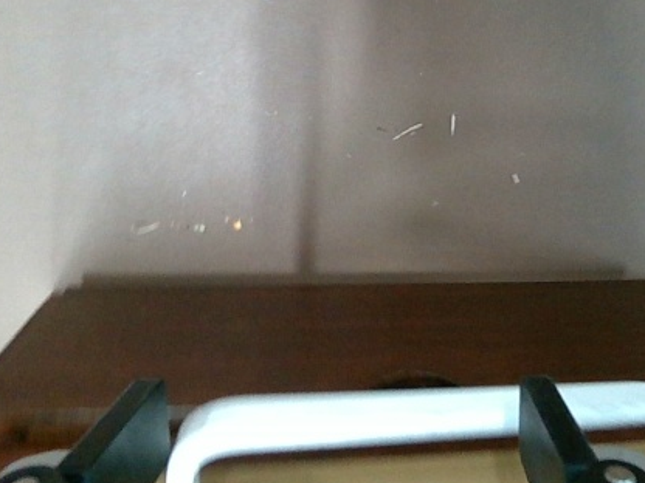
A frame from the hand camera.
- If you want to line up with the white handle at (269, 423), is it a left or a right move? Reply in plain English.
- Compared with the jaws, the white handle at (269, 423) is off to the left.
